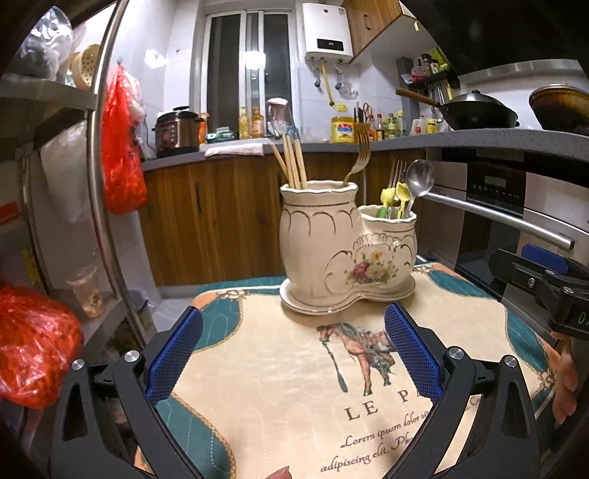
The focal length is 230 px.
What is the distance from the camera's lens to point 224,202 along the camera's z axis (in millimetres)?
1048

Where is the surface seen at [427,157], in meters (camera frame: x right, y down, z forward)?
(0.437, -0.284, 0.617)

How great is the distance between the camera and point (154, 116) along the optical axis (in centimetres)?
106.3

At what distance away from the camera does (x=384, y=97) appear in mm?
1228

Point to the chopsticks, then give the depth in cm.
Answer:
(293, 162), 24.9 cm

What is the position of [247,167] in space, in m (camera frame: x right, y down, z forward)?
(-0.221, -0.360, 1.010)

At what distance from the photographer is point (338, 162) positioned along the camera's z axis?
1061 millimetres

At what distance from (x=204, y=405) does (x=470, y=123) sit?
3.346 ft

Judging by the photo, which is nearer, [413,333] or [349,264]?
[413,333]

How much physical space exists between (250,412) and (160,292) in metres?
1.275

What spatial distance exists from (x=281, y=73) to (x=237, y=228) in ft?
4.524

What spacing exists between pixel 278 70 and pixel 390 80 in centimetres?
89.4

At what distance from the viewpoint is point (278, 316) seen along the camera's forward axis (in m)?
0.269

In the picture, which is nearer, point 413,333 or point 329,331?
point 413,333

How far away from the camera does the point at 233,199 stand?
1050 mm

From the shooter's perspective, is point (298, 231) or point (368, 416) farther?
point (298, 231)

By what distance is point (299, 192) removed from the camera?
212mm

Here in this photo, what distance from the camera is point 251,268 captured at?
118.5cm
